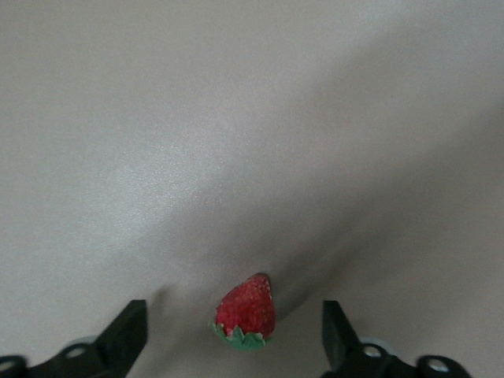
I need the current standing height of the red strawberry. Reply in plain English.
Its top is 2.4 cm up.
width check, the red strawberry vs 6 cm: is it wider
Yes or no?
no
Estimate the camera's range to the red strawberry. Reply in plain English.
Roughly 14.4 cm.
